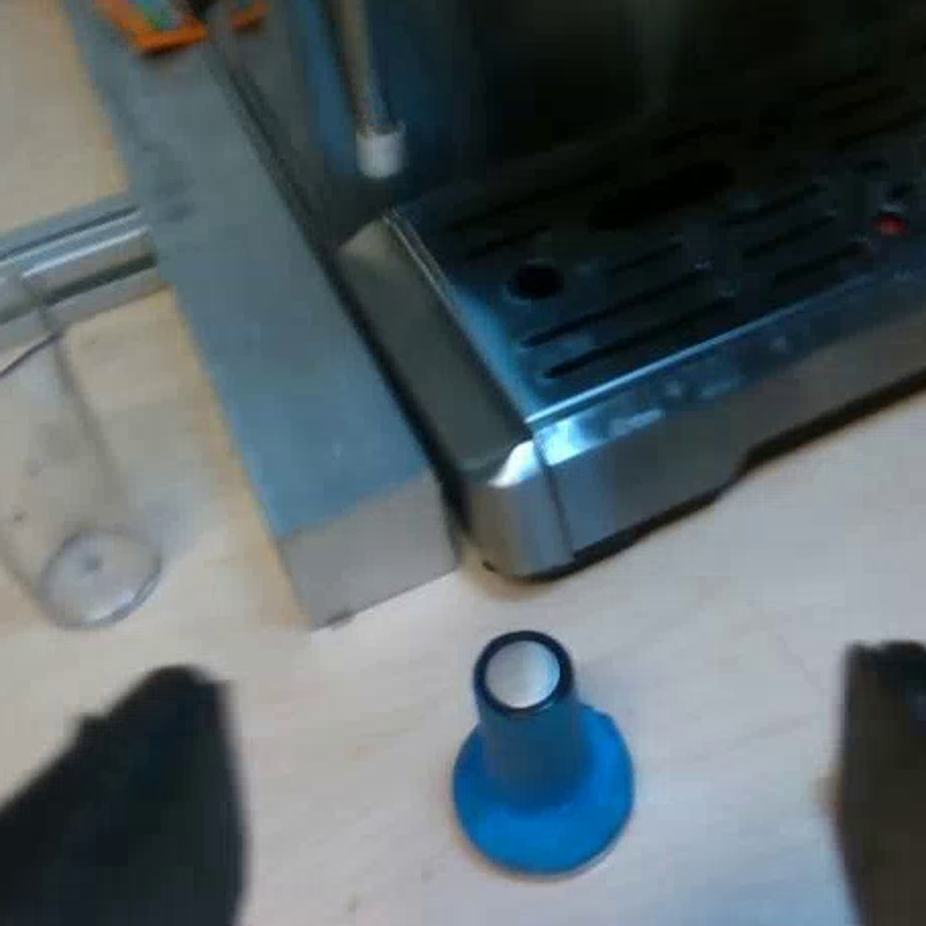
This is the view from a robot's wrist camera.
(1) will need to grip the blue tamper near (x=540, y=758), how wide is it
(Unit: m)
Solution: 0.05
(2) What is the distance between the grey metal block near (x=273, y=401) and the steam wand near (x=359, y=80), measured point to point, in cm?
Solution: 10
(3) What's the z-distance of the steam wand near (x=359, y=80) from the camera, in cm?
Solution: 39
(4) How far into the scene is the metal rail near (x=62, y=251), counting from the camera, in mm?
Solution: 485
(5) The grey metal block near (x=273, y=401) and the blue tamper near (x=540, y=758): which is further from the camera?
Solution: grey metal block
